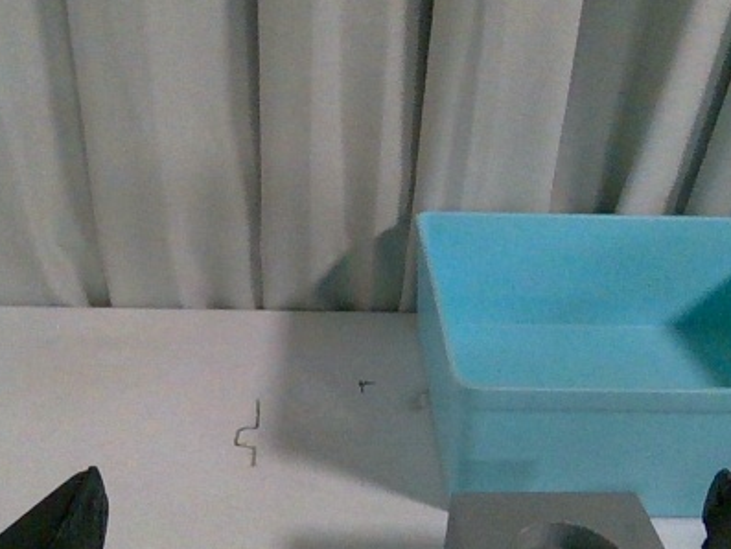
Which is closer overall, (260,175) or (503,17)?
(503,17)

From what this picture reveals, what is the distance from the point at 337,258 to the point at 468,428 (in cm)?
25.2

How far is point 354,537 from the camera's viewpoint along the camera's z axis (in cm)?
42.3

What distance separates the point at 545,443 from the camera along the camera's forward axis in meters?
0.405

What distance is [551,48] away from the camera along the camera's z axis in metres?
0.526

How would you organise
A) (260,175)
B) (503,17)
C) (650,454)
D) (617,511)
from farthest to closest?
(260,175) > (503,17) > (650,454) > (617,511)

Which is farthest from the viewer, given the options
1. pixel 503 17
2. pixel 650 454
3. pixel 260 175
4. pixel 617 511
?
pixel 260 175

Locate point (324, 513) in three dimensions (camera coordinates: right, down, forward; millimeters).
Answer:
(-25, 146, 440)

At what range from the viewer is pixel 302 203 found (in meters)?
0.585

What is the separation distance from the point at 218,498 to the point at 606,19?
424 mm

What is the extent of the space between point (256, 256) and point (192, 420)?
16.3cm

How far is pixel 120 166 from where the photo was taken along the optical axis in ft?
1.841

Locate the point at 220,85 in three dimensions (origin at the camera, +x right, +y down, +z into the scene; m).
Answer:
(-0.106, -0.137, 0.539)

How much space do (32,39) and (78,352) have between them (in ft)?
0.775

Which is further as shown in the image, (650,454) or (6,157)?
(6,157)

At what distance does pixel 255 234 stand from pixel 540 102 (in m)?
0.243

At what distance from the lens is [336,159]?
56.6cm

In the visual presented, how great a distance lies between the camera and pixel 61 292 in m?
0.621

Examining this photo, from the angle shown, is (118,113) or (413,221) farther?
(413,221)

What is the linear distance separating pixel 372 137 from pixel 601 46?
176 millimetres

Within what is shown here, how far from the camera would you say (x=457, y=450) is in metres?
0.411

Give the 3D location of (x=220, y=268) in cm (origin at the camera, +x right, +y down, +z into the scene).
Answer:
(-12.4, -0.5, 62.1)

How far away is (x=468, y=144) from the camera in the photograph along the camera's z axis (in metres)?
0.559
